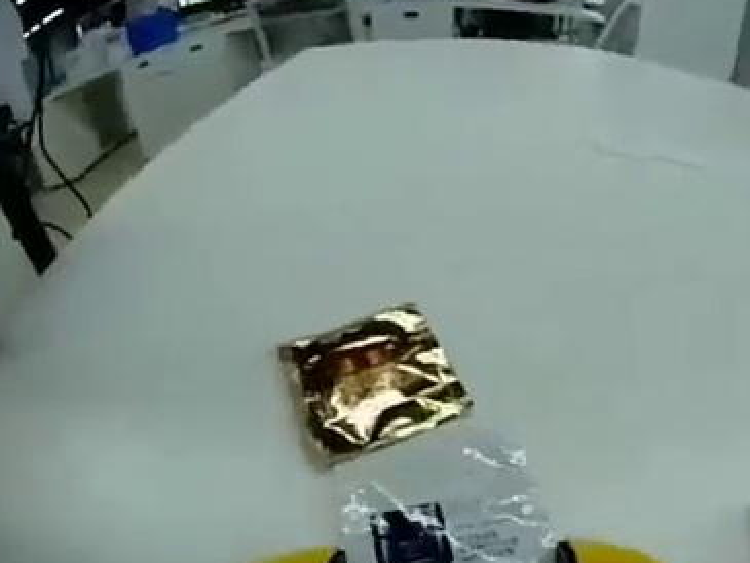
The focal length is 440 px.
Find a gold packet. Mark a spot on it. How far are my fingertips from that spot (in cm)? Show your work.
Where the fingertips would meet: at (428, 514), depth ~ 12.4 cm
Gold packet: at (375, 379), depth ~ 16.9 cm
Forward = object depth - fingertip depth = 16.9 - 12.4 = 4.5 cm
Right of the fingertips ~ -2.2 cm
Down from the fingertips ~ -3.8 cm
Total distance = sqrt(forward**2 + right**2 + down**2) = sqrt(4.5**2 + (-2.2)**2 + (-3.8)**2) = 6.3 cm
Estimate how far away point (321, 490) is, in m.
0.140
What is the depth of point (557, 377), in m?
0.169
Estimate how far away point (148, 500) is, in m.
0.133
